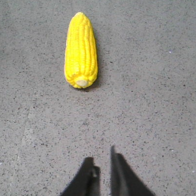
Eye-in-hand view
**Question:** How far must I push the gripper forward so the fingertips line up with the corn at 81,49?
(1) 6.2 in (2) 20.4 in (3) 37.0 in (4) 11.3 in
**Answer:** (4)

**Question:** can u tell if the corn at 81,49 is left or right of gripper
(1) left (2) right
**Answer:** (1)

